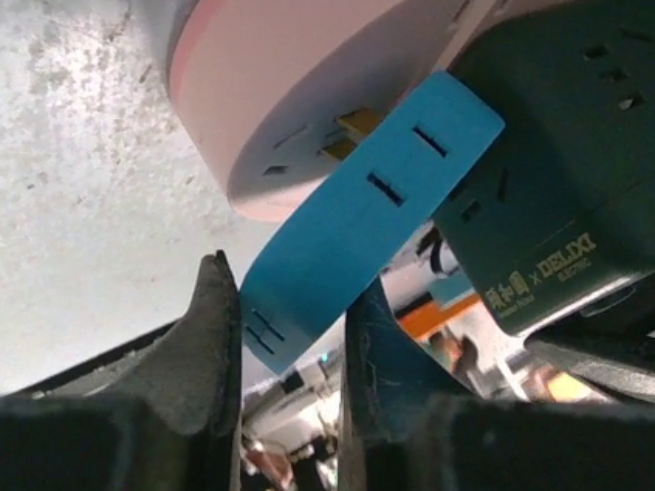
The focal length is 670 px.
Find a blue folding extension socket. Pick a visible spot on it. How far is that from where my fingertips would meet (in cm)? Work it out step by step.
Where the fingertips would meet: at (295, 273), depth ≈ 14.9 cm
Blue folding extension socket: at (336, 242), depth ≈ 10.9 cm
Forward = object depth - fingertip depth = 10.9 - 14.9 = -4.0 cm
Right of the fingertips ≈ 0.7 cm
Down from the fingertips ≈ -1.0 cm
Straight-line distance = √(forward² + right² + down²) = √((-4.0)² + 0.7² + (-1.0)²) = 4.2 cm
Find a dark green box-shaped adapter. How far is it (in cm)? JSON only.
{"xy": [637, 160], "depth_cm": 12.5}
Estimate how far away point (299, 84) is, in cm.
10.9
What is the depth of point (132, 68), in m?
0.117
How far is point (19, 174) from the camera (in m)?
0.131
